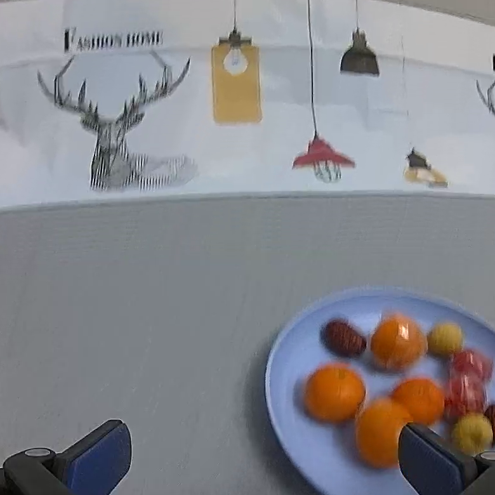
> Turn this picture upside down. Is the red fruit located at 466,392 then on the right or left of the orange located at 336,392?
Left
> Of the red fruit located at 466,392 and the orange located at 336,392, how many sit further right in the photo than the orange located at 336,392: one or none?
One
